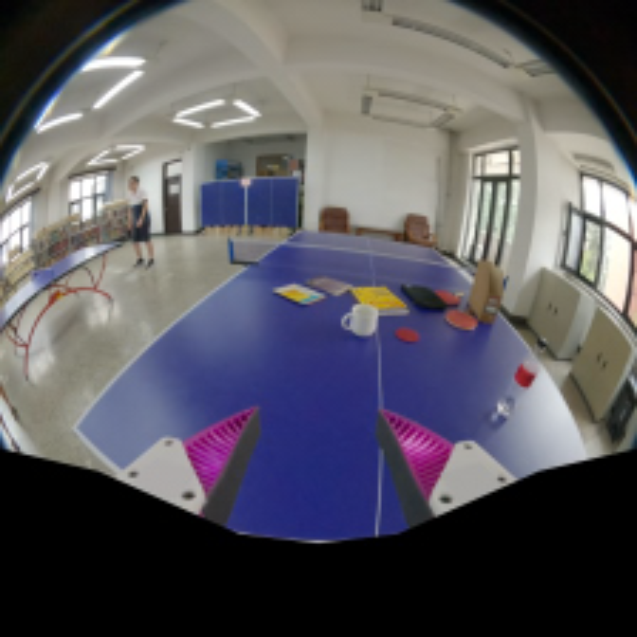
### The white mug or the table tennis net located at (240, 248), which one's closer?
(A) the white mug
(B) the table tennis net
A

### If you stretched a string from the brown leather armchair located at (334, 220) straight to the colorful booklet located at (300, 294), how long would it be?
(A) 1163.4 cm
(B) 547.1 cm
B

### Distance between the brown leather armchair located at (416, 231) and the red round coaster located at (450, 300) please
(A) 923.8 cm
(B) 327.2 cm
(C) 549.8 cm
C

